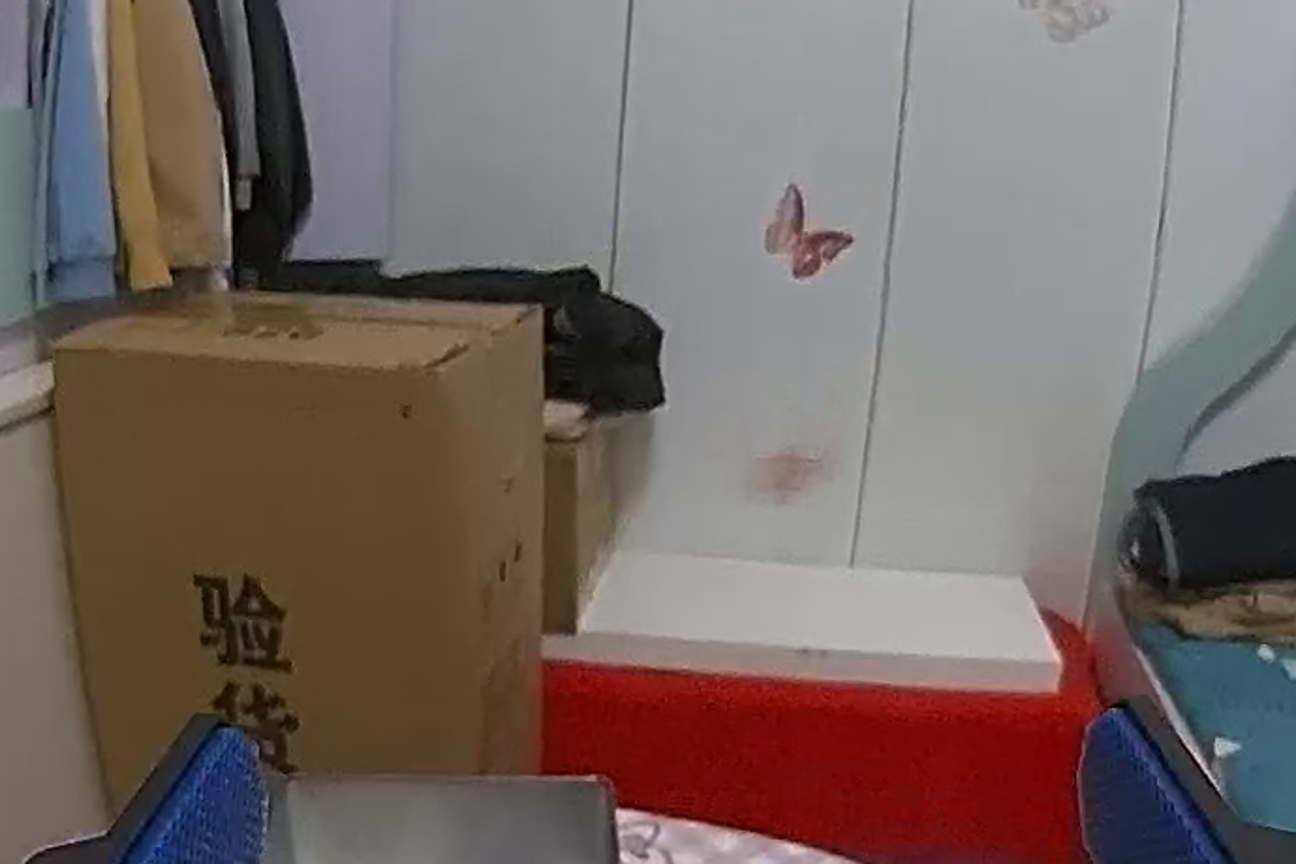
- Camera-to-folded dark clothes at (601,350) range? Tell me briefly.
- Its depth is about 149.7 cm.
